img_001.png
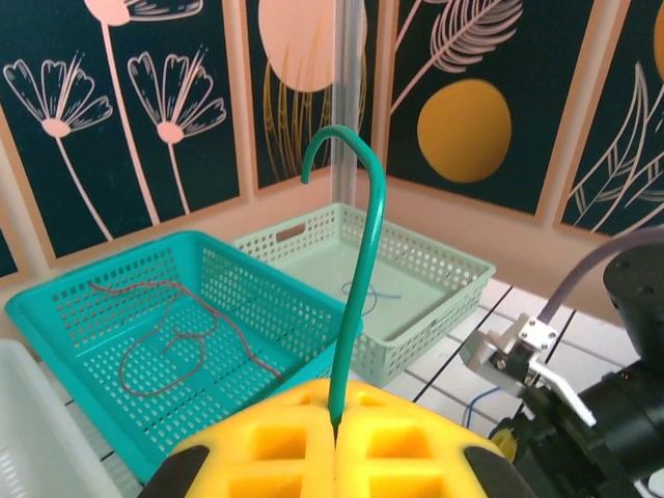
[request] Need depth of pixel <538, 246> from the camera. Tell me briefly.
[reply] I'd estimate 71.3 cm.
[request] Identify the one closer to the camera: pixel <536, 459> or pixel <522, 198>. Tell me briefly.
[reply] Pixel <536, 459>, it seems.
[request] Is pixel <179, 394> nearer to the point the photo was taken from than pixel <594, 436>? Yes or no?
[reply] no
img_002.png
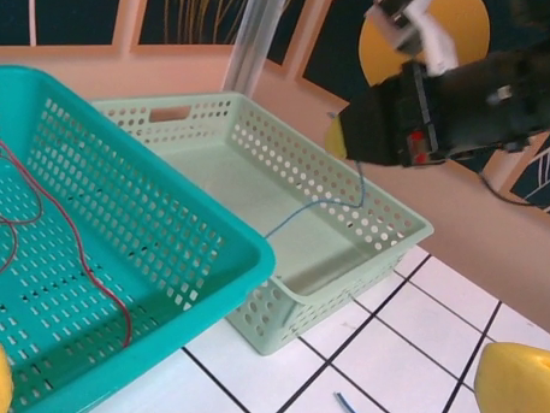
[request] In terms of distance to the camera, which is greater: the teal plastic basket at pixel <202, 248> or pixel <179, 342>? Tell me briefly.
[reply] The teal plastic basket at pixel <202, 248>.
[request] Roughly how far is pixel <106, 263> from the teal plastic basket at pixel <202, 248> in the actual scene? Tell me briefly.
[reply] Roughly 10.5 cm in a straight line.
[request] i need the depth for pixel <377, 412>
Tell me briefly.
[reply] It's roughly 41.1 cm from the lens.
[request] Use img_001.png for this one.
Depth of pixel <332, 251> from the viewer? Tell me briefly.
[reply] Roughly 79.1 cm.
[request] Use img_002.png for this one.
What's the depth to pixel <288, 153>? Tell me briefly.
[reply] The camera is 65.0 cm from pixel <288, 153>.
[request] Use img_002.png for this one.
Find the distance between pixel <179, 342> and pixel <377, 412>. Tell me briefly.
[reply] 22.4 cm
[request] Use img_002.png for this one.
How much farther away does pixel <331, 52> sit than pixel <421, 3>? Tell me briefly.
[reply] 41.5 cm behind.
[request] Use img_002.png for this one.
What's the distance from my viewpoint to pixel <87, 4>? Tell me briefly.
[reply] Roughly 52.6 cm from the viewpoint.
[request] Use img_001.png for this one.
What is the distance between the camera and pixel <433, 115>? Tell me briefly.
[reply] The depth is 75.7 cm.
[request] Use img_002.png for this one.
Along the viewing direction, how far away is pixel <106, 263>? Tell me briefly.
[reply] Close to 42.8 cm.
